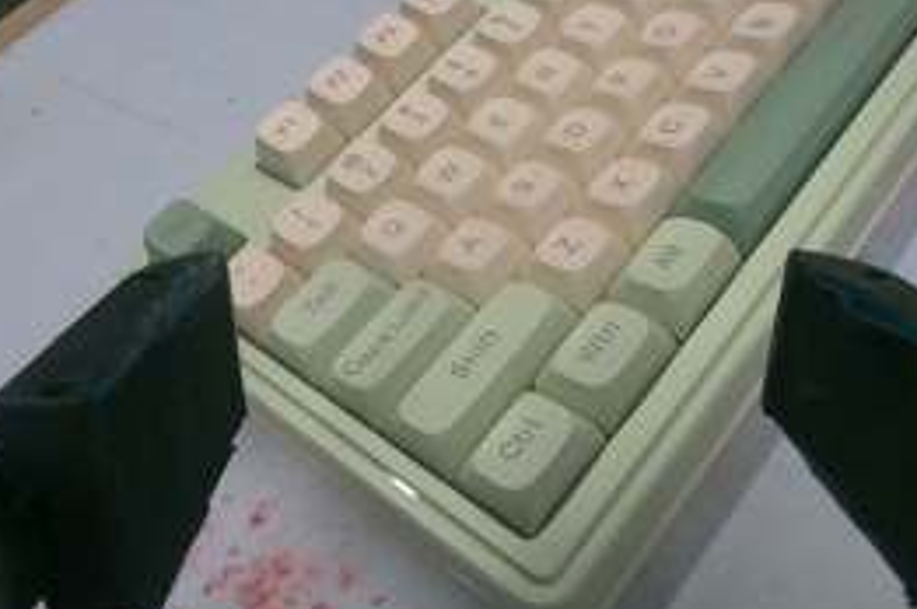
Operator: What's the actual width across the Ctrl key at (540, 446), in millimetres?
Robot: 17
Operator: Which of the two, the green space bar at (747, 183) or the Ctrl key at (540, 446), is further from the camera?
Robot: green space bar
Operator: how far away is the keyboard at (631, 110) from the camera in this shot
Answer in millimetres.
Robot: 172
